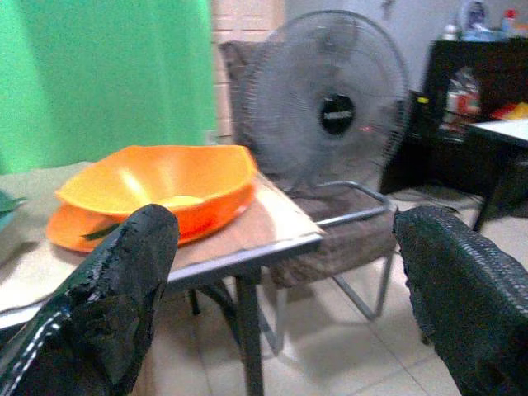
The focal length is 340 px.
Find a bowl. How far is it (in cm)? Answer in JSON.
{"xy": [202, 183], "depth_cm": 39.8}
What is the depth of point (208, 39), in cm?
52.4
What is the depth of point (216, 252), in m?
0.325
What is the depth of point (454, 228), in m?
0.076
